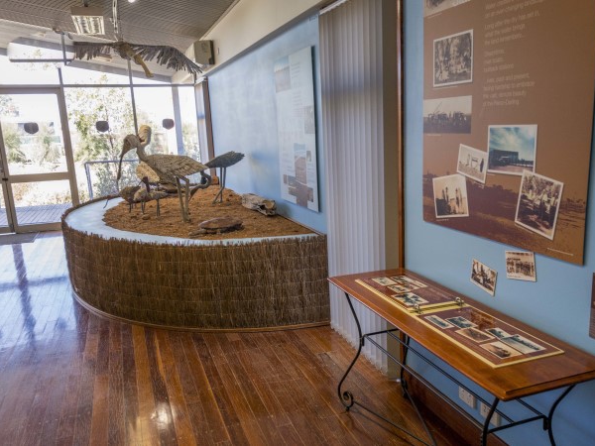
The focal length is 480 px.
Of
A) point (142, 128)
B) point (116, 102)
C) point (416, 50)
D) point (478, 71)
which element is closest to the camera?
point (478, 71)

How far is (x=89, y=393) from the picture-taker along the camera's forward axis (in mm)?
3013

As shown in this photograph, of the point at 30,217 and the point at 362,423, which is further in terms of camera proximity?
the point at 30,217

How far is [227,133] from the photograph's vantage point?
669cm

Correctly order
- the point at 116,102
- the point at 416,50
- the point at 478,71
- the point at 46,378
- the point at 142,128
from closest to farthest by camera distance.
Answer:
the point at 478,71, the point at 416,50, the point at 46,378, the point at 142,128, the point at 116,102

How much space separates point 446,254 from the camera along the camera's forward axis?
2.36 meters

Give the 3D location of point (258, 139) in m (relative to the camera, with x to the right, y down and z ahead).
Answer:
(-0.42, -0.91, 5.27)

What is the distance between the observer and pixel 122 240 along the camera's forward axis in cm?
397

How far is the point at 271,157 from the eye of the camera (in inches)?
194

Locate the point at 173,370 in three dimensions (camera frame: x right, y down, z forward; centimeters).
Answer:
(-82, 98, 325)

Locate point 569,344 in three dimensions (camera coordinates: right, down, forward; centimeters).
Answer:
(99, 44, 168)

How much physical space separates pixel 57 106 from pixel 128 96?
1059mm

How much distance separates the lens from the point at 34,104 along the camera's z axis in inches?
302

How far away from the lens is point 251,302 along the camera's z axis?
12.2 ft

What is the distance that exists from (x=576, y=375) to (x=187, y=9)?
560 centimetres

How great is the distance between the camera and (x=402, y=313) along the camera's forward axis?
6.57 ft

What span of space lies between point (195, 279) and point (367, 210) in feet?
4.97

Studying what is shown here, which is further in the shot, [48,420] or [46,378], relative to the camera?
[46,378]

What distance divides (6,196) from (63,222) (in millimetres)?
3398

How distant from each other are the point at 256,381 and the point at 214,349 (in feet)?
1.96

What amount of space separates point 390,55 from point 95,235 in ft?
9.53

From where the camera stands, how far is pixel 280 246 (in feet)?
11.9

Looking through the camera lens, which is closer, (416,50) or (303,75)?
(416,50)
